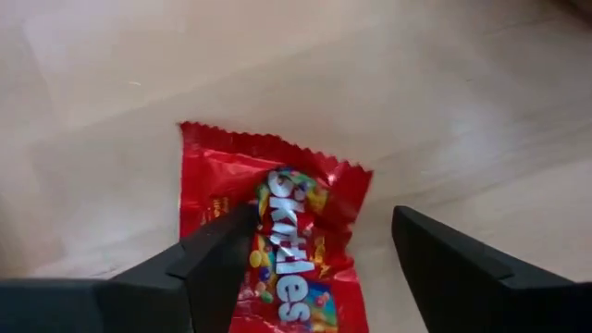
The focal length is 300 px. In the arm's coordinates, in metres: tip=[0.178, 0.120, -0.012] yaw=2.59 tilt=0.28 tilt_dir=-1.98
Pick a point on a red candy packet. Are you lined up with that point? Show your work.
Red candy packet: at (278, 232)
Going straight down, the gripper lands at: (325, 221)
Gap right in the image: about -0.016 m
Gap up in the image: about -0.002 m
Image right, in the arm's axes = (cos(yaw), sin(yaw)) = (cos(2.59), sin(2.59)) = (-0.852, 0.524)
Image up, in the arm's axes = (-sin(yaw), cos(yaw)) = (-0.524, -0.852)
Move = gap right * image right + gap up * image up = -0.016 * (-0.852, 0.524) + (-0.002) * (-0.524, -0.852) = (0.015, -0.007) m
New position = tip + move = (0.178, 0.120) + (0.015, -0.007) = (0.193, 0.113) m
Distance to move = sqrt(0.015^2 + (-0.007)^2) = 0.017 m
Lined up (within 0.02 m)? 0.017 < 0.02, so yes
